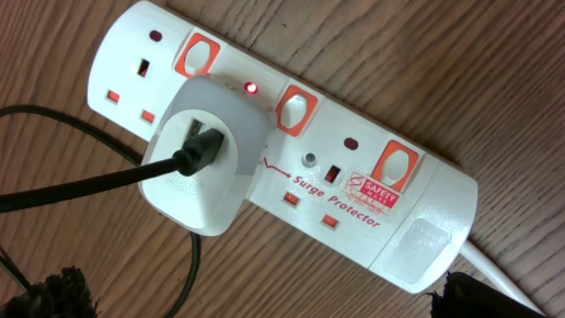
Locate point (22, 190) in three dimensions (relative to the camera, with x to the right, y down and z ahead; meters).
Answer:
(-0.187, 0.022, 0.248)

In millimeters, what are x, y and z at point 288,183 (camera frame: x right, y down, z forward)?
(3, 12, 178)

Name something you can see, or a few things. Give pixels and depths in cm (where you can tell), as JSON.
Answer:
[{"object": "red light", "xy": [250, 87]}, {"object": "white adapter", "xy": [212, 200], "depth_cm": 15.1}]

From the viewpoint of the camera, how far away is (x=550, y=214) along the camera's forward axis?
18.3 cm

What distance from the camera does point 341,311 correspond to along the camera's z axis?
0.727ft

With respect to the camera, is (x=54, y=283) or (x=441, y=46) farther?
(x=441, y=46)

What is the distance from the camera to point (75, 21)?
0.208 metres

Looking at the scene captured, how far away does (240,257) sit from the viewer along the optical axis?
0.741 feet

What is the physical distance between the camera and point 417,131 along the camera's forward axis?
0.185m

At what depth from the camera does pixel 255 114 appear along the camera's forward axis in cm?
14.7

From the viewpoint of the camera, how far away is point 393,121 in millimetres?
187

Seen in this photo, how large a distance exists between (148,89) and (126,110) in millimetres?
18

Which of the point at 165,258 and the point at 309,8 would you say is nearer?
the point at 309,8

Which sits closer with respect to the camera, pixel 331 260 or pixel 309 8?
pixel 309 8

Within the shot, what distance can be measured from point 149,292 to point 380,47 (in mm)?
219

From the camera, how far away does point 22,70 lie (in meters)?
0.224

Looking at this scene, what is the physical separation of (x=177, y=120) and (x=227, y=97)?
23mm

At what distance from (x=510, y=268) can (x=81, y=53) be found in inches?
10.87
